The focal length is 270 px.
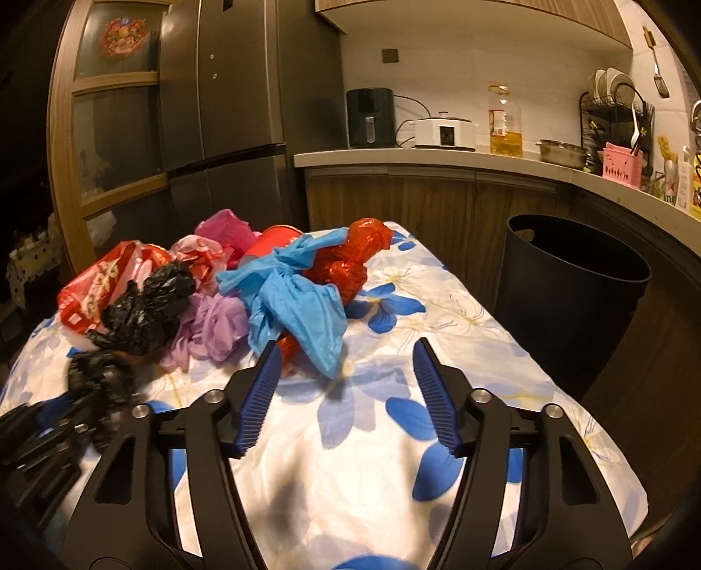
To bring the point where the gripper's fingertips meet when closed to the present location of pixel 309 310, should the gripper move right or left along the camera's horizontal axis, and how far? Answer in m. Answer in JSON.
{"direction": "left", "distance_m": 0.027}

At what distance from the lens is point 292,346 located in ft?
0.616

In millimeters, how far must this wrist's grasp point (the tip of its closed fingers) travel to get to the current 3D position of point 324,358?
44

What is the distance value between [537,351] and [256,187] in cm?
92.9

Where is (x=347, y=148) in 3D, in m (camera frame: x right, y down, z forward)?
(0.002, -0.692, 1.307)

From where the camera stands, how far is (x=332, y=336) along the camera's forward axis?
0.571ft

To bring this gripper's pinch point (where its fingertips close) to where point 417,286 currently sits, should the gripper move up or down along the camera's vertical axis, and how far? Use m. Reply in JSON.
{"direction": "up", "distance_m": 0.027}

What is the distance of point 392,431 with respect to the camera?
0.494 ft

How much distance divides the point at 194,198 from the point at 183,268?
3.347 ft

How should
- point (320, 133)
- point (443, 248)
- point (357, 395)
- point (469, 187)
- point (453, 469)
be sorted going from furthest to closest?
point (320, 133)
point (443, 248)
point (469, 187)
point (357, 395)
point (453, 469)

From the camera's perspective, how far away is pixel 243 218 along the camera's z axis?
3.144 ft

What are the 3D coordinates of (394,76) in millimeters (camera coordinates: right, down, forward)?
(241, -1036, 1069)

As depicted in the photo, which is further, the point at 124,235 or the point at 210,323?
the point at 124,235

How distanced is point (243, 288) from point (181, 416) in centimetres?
15.9

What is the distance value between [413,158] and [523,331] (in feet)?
2.196

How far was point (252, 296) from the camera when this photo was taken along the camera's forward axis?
215 millimetres

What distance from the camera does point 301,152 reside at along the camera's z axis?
93.7cm

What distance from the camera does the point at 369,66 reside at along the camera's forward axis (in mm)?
1077

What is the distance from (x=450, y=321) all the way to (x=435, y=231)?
667mm

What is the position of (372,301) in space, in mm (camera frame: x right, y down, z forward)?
(27, 24, 285)

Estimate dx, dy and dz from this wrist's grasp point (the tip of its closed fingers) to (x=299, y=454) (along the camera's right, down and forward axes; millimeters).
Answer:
(-31, 73, 11)

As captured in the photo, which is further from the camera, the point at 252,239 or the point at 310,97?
the point at 310,97

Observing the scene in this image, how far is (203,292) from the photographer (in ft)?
0.865

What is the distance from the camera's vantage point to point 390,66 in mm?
1046

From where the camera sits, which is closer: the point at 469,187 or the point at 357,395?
the point at 357,395

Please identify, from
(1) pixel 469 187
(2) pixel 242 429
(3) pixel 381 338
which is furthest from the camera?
(1) pixel 469 187
